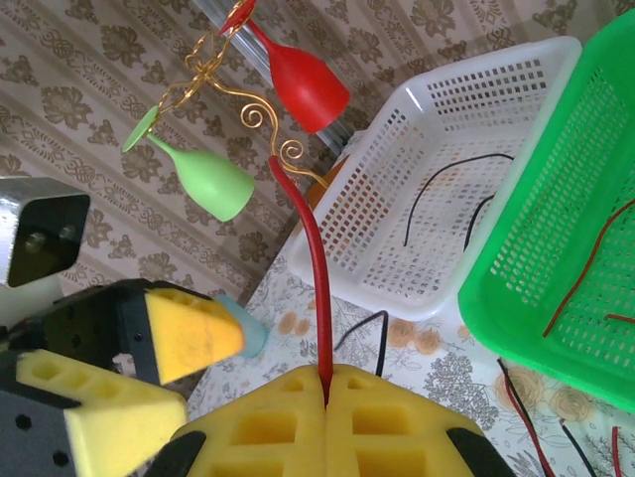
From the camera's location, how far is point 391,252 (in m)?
0.54

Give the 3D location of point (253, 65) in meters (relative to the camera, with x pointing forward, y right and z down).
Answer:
(0.782, -0.136, -0.351)

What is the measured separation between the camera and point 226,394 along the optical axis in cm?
61.7

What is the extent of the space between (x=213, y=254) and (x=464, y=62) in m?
0.55

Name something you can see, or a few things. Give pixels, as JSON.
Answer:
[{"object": "red cable", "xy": [321, 287]}]

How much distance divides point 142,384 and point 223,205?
436 mm

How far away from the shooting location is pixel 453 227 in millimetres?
493

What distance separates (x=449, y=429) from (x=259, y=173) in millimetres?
785

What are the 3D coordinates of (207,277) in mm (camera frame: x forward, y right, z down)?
(769, -223, 78)

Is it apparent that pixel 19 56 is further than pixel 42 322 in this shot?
Yes

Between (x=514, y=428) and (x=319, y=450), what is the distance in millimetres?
337

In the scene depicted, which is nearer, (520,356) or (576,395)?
(520,356)

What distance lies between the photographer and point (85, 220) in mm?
194

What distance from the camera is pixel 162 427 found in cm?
14.0

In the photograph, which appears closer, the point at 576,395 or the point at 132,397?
the point at 132,397

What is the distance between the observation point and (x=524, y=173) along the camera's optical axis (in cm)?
34.2

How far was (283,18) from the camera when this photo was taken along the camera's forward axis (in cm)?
69.1

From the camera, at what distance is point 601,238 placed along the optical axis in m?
0.36
